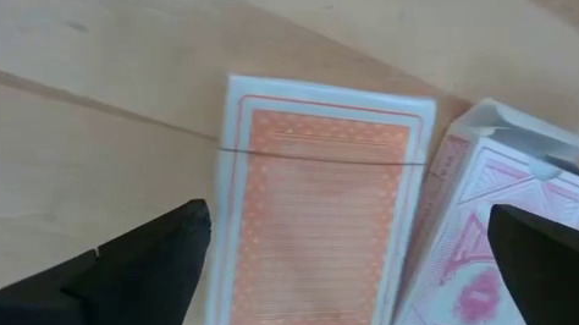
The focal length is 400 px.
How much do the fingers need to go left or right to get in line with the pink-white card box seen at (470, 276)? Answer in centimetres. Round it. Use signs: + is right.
5
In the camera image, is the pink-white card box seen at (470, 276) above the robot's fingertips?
no
